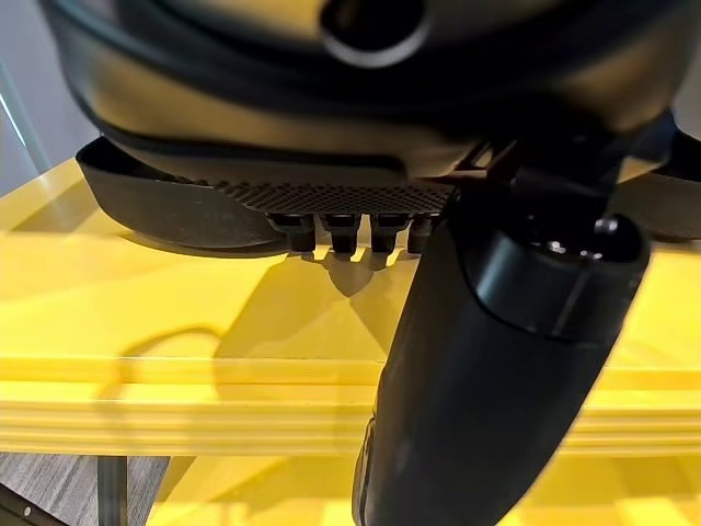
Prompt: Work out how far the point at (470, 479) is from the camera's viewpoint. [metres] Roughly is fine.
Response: The camera is 0.07 metres from the point at (470, 479).

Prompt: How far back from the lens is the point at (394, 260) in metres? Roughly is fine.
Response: The camera is 0.19 metres from the point at (394, 260).

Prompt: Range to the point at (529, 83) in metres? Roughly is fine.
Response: Somewhere near 0.05 metres.

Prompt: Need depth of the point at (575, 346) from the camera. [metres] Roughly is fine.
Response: Its depth is about 0.05 metres.

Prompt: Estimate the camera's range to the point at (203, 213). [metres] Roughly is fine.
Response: It's 0.18 metres away.

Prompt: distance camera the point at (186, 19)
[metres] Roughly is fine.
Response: Looks like 0.04 metres.

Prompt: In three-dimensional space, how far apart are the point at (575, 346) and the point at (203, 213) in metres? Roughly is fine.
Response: The distance is about 0.18 metres.

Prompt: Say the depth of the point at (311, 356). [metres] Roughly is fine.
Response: Roughly 0.14 metres.

